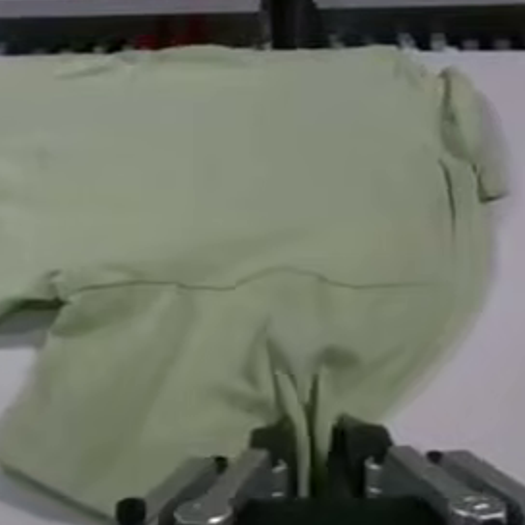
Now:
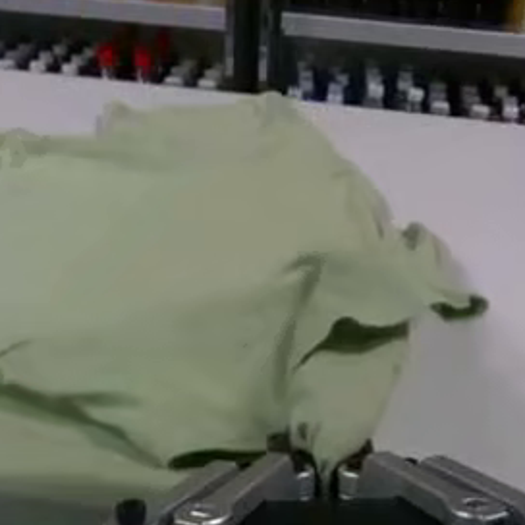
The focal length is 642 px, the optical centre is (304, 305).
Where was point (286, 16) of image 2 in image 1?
out of view
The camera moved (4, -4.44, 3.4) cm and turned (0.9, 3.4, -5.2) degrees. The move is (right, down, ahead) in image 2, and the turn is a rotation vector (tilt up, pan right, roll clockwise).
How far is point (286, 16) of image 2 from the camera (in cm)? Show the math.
In image 1: out of view, so can't triangulate
Depth ≈ 121.2 cm
